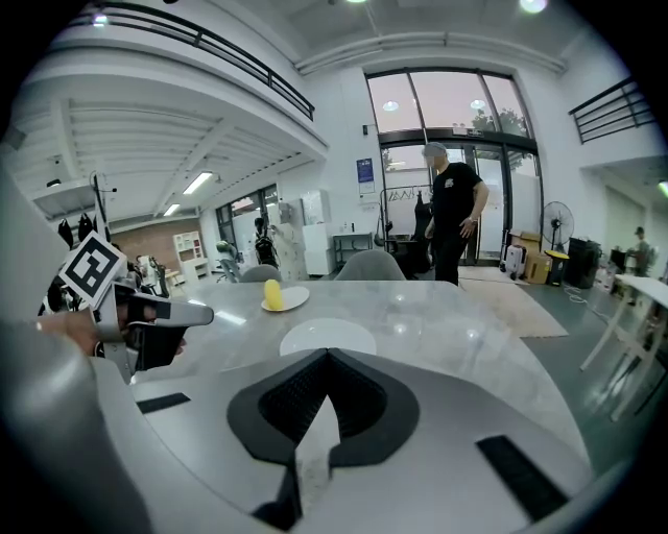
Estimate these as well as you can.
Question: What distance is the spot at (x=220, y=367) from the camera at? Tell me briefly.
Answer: I'd estimate 0.23 meters.

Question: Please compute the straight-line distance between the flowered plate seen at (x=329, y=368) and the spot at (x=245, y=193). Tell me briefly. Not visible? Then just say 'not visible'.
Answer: not visible

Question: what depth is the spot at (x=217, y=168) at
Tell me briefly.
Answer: Around 2.59 meters.

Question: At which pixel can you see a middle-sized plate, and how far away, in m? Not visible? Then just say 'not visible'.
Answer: (x=327, y=335), 0.30 meters

